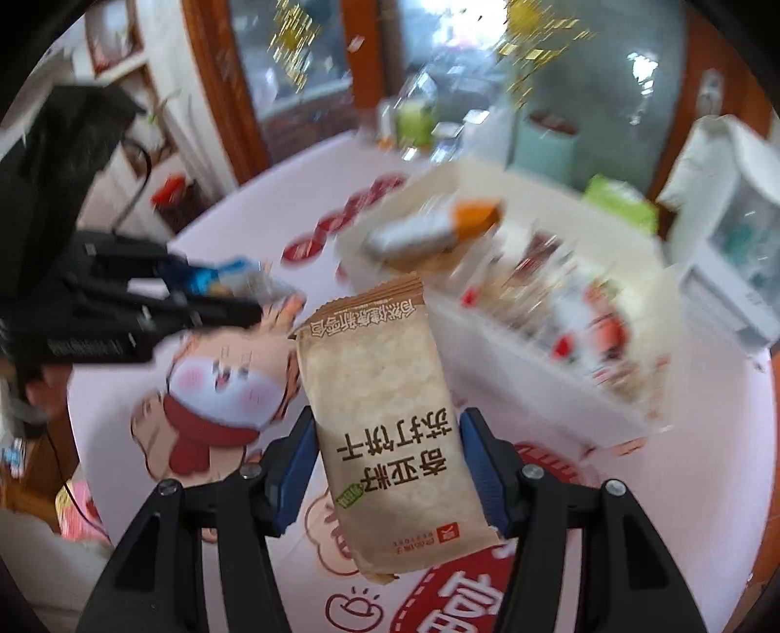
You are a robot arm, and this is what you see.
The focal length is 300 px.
Q: Compute the depth of the tan packet in camera coordinates.
A: approx. 95 mm
Q: I'm curious how wide the tan packet is.
A: approx. 50 mm
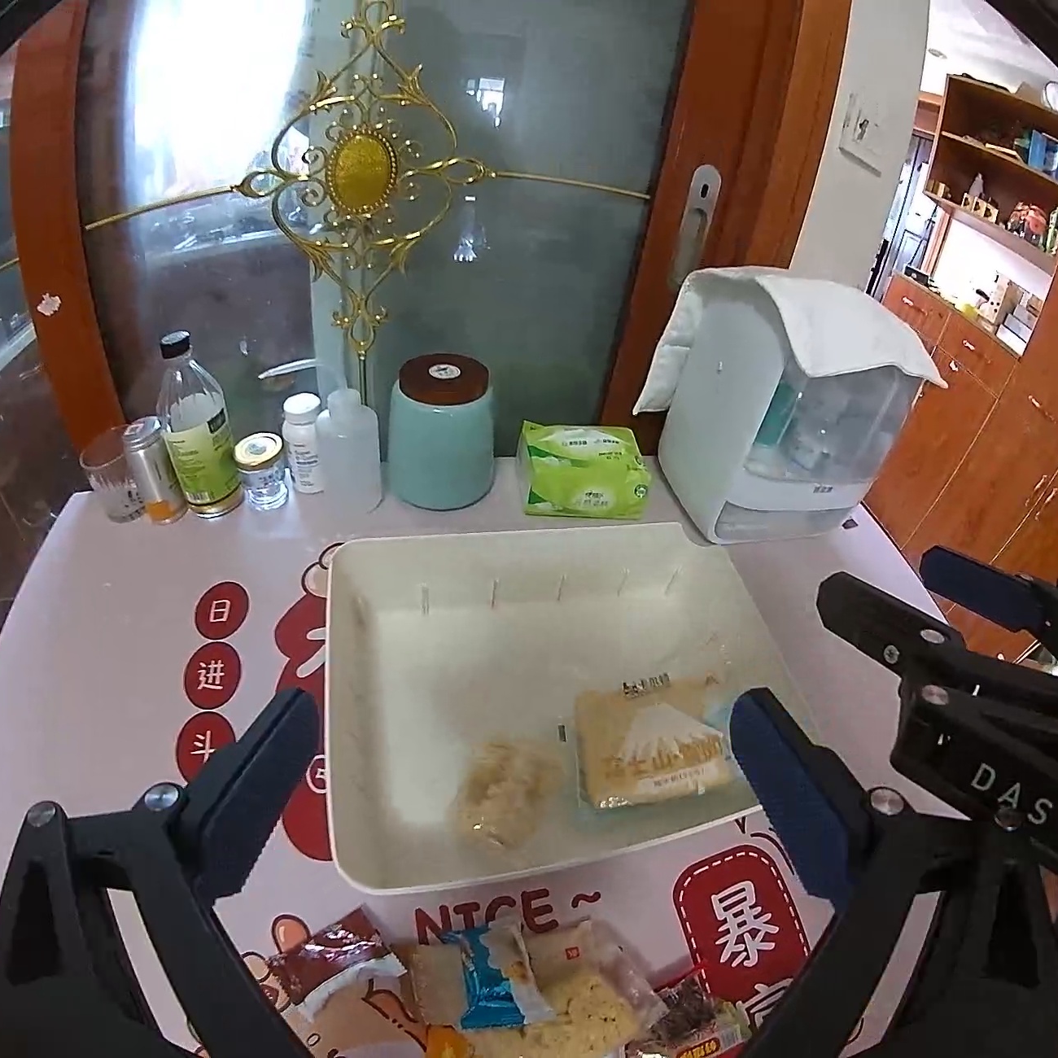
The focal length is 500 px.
Q: Compute the depth of the green tissue pack in camera coordinates.
A: approx. 486 mm
Q: I'm curious how wide the teal canister is.
A: approx. 100 mm
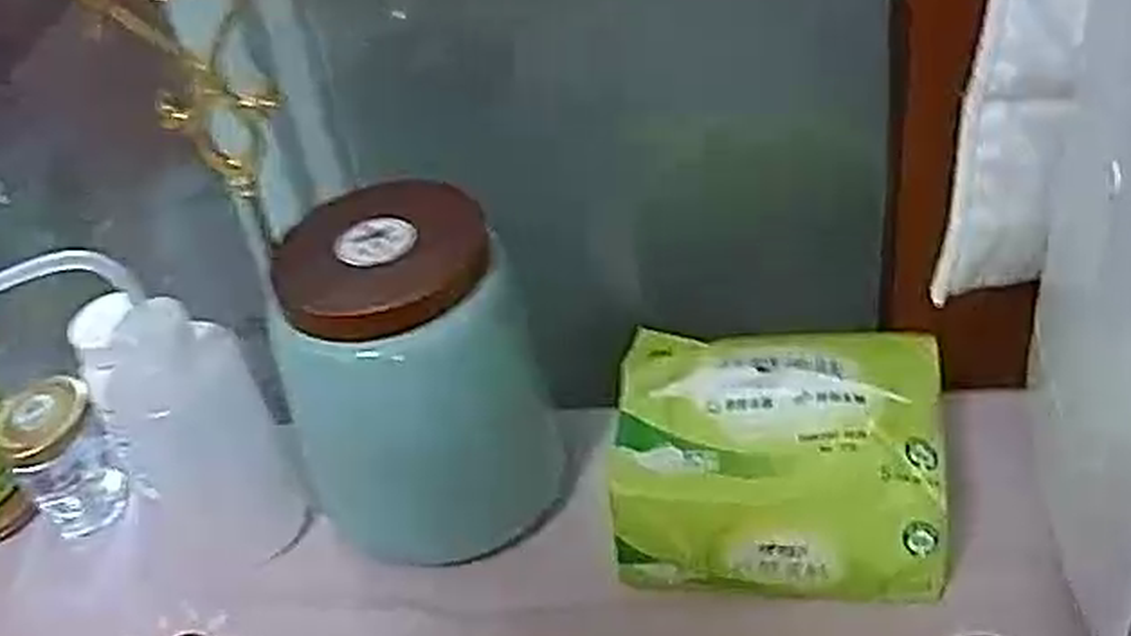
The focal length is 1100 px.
Q: Compute the depth of the green packet in camera coordinates.
A: approx. 397 mm
Q: I'm curious how wide the green packet is.
A: approx. 124 mm
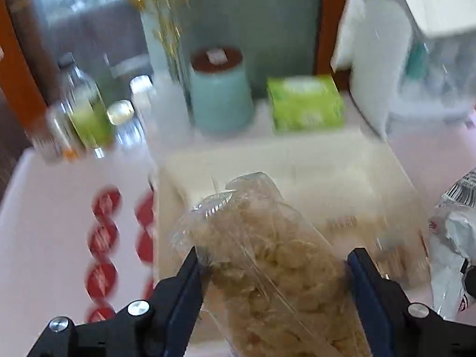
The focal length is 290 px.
Q: Compute the depth of the teal jar in camera coordinates.
A: approx. 461 mm
Q: I'm curious how wide the teal jar is.
A: approx. 99 mm
